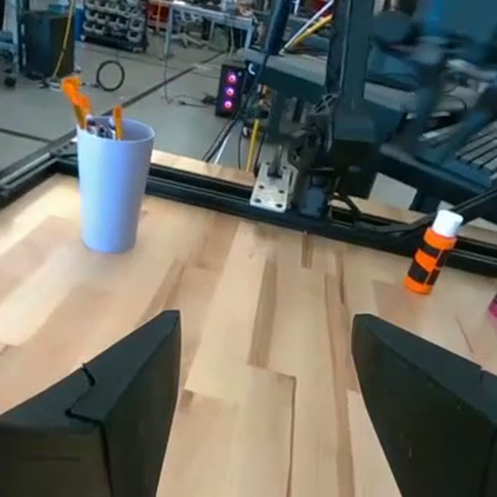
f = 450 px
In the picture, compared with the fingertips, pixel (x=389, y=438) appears lower.
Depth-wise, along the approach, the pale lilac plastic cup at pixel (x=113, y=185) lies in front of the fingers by 14 in.
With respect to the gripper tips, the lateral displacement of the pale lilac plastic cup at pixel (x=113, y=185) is 5 in to the left.
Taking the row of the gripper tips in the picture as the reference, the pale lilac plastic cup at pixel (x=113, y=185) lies above it.
